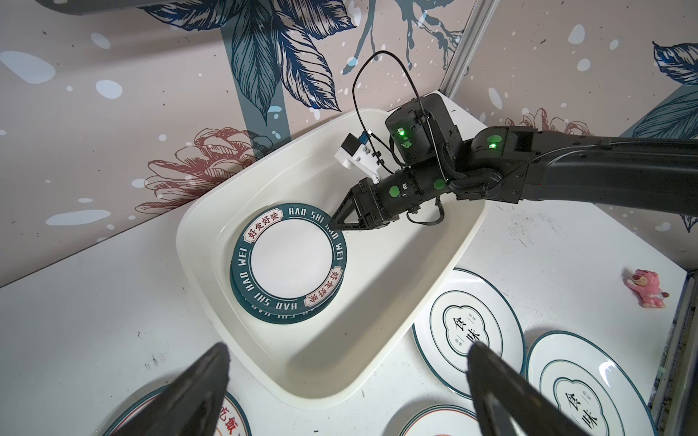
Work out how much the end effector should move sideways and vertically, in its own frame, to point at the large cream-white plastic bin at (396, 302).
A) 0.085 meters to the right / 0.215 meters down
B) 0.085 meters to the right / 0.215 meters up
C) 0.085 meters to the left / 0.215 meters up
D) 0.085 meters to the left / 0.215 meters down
A
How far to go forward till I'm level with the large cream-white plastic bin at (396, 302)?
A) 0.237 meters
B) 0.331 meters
A
